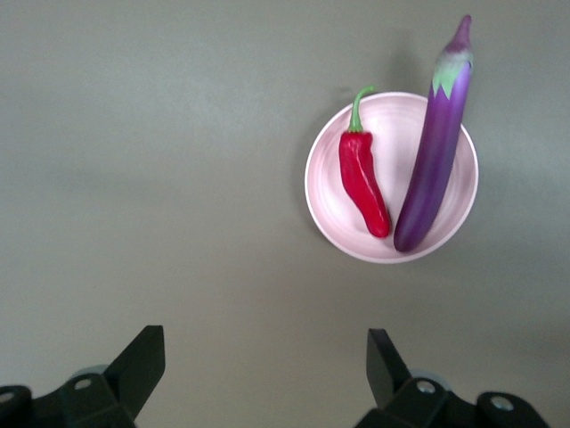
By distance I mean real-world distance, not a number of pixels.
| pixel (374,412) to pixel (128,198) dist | 0.447 m. |
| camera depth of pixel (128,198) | 0.459 m. |
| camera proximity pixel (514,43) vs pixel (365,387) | Pixel (514,43). |
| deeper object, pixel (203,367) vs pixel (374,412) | Pixel (203,367). |
